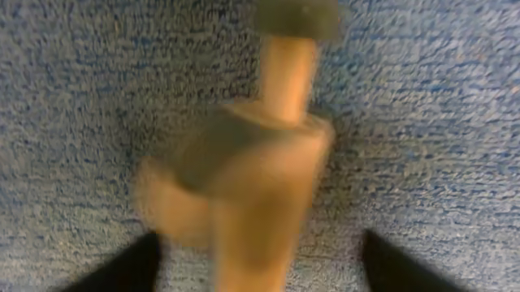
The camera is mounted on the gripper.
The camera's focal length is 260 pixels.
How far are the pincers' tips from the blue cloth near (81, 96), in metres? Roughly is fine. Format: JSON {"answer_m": 0.08}
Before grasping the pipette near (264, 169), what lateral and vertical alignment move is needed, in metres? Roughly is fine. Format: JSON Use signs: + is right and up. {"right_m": 0.00, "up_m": 0.03}
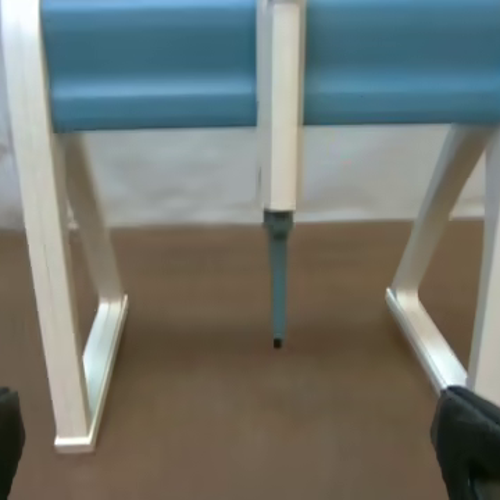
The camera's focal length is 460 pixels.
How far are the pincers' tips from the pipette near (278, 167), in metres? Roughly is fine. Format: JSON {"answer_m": 0.17}
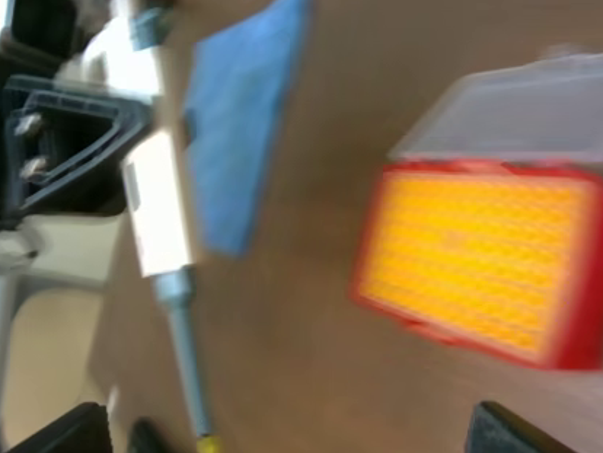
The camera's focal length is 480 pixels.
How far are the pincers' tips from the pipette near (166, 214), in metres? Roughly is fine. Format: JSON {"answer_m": 0.15}
